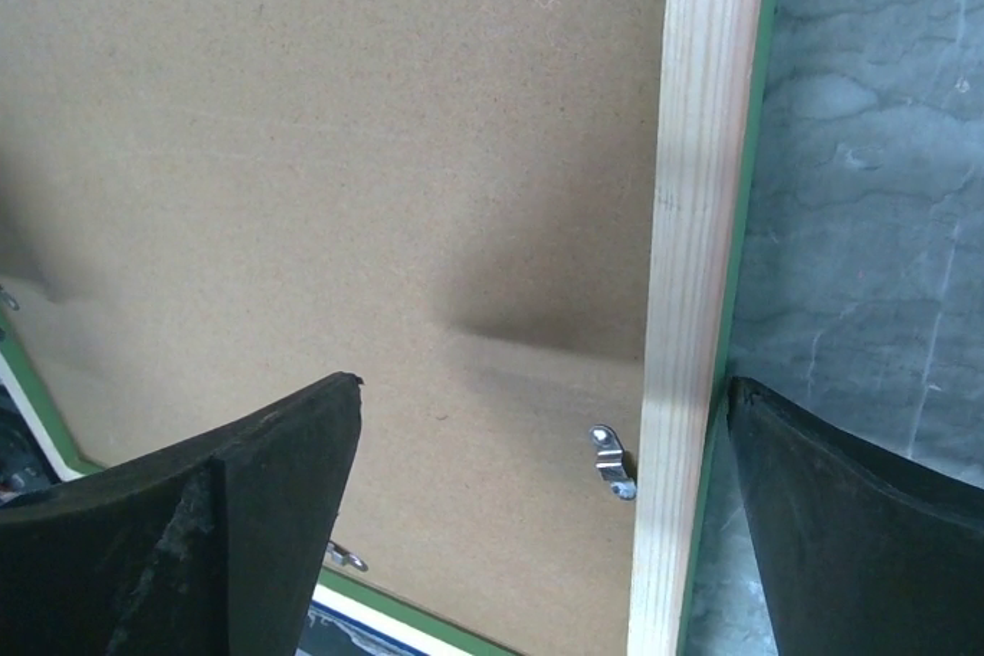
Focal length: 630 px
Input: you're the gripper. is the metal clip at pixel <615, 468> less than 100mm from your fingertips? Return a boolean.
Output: true
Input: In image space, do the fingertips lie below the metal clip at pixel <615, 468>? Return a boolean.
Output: false
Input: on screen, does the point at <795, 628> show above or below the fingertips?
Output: below
